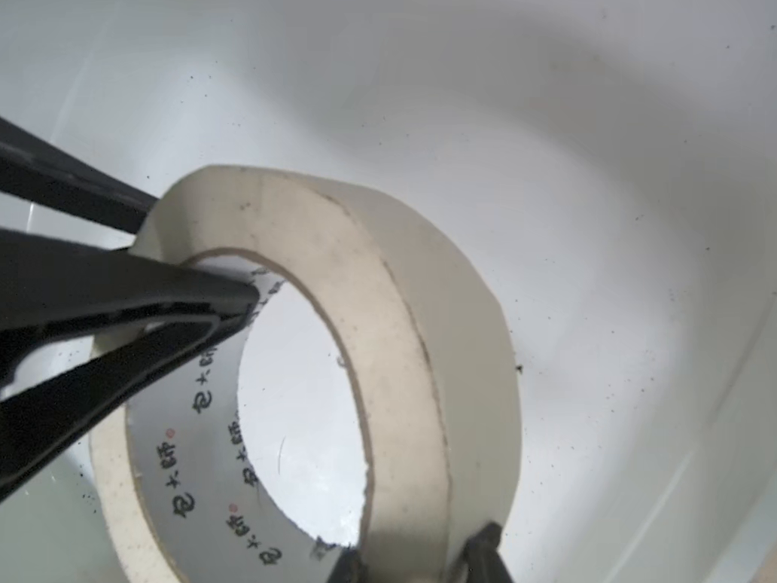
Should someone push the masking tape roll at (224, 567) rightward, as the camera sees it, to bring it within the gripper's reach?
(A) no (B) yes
B
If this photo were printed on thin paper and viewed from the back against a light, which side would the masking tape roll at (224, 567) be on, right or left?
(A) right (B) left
A
